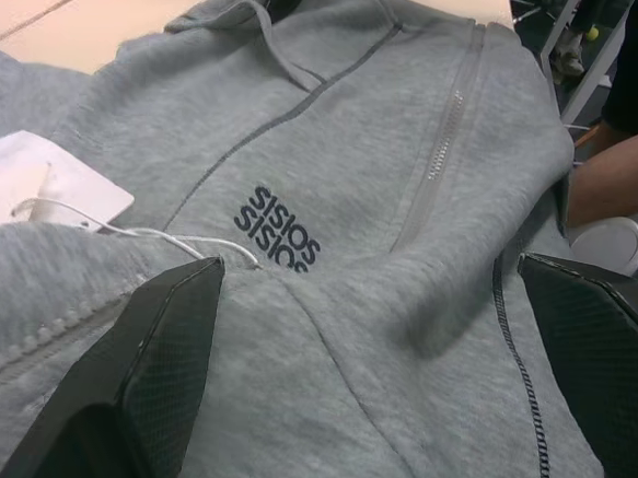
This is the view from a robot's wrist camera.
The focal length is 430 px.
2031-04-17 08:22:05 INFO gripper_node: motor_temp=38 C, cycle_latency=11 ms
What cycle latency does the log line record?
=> 11 ms
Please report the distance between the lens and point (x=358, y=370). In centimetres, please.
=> Its depth is about 9.5cm.
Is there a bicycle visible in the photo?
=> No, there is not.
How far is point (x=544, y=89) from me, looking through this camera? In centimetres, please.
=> I'd estimate 24.0cm.
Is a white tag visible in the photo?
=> Yes, it is.
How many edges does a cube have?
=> Twelve edges.
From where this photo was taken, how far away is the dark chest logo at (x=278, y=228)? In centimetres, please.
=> About 15.7cm from the camera.
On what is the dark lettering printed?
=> On the grey garment.
